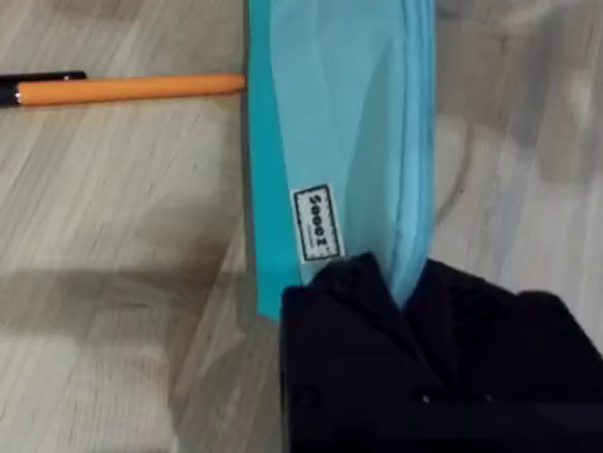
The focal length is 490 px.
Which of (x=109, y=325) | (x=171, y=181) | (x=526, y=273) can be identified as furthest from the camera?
(x=526, y=273)

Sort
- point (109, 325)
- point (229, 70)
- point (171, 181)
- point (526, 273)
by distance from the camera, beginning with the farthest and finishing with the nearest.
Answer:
point (526, 273), point (229, 70), point (171, 181), point (109, 325)

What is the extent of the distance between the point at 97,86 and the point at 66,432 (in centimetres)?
16.1

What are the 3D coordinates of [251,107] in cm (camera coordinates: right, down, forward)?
(-2.5, -5.9, 24.4)

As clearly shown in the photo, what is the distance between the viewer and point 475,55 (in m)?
0.323

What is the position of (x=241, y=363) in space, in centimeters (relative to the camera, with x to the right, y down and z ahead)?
(-3.0, 6.7, 24.0)

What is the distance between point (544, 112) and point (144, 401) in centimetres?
29.8

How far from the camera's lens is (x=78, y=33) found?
0.809ft

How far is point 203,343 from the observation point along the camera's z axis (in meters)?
0.236

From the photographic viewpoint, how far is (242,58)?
27.1 cm

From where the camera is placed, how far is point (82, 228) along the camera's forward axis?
9.02 inches

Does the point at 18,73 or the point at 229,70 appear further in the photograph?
the point at 229,70

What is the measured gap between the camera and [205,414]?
0.755 feet

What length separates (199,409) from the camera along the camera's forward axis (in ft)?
0.753

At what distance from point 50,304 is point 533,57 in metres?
0.330

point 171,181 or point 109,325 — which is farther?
point 171,181

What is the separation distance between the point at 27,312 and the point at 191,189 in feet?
0.312

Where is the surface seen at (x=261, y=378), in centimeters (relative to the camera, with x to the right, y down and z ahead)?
(-2.0, 7.5, 24.2)

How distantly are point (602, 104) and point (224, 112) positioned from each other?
0.262 metres

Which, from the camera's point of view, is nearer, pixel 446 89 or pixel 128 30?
pixel 128 30

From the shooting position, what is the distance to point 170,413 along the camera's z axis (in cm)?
22.5

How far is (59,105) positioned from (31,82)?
0.052 feet

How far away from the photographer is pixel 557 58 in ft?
1.128
